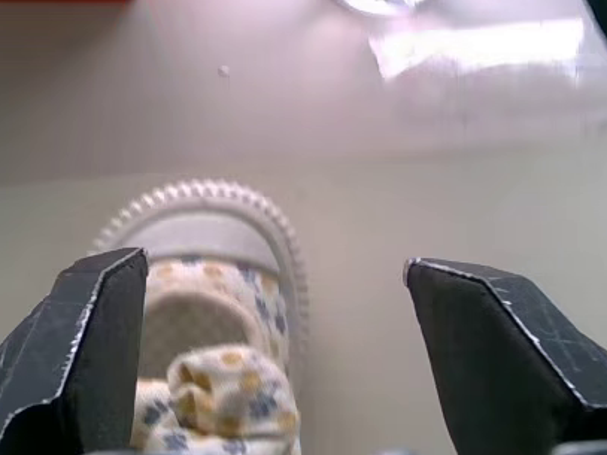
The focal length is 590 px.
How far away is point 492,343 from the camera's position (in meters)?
0.08

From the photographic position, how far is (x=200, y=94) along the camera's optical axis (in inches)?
11.88

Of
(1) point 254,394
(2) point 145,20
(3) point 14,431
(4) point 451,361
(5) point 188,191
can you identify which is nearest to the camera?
(3) point 14,431

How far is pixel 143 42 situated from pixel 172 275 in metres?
0.18

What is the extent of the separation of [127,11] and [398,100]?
0.16m

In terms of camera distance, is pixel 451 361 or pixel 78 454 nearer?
pixel 78 454

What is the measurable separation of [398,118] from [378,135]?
0.02 m

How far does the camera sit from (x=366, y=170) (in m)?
0.29

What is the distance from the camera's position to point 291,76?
0.32m

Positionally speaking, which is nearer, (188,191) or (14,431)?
(14,431)

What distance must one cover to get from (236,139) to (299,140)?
31 millimetres

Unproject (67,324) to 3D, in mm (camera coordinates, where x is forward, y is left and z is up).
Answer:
(65, 27, -11)

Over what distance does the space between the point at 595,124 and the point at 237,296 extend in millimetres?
245

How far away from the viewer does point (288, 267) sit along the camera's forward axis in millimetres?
226

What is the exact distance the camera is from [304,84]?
0.32 metres

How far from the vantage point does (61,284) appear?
73 millimetres

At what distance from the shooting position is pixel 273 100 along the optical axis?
1.011 ft

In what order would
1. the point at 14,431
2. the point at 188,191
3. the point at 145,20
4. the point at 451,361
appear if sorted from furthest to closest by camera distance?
1. the point at 145,20
2. the point at 188,191
3. the point at 451,361
4. the point at 14,431

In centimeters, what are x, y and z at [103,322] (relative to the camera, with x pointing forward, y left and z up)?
(7.0, 2.5, -1.2)

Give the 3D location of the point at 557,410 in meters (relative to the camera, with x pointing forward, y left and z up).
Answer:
(0.067, -0.027, -0.020)

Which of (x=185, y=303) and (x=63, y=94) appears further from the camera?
(x=63, y=94)

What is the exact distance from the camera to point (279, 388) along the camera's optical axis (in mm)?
152

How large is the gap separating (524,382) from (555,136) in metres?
0.28
